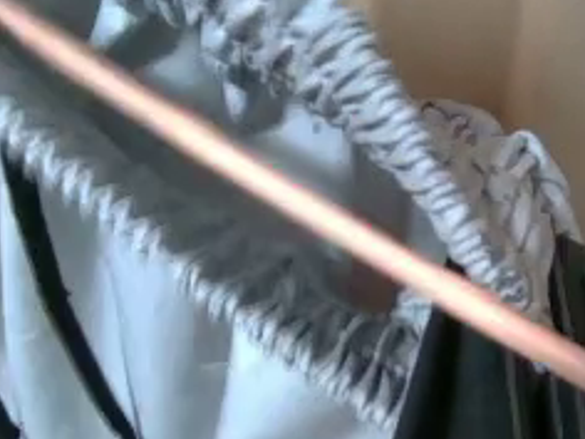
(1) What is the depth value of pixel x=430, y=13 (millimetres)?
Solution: Approximately 572 mm.
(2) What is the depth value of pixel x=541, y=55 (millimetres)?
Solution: Approximately 539 mm.
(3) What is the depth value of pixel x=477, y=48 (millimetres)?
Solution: Approximately 567 mm.
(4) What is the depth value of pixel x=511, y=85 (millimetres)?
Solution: Approximately 570 mm.
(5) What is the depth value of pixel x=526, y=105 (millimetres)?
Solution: Approximately 573 mm.
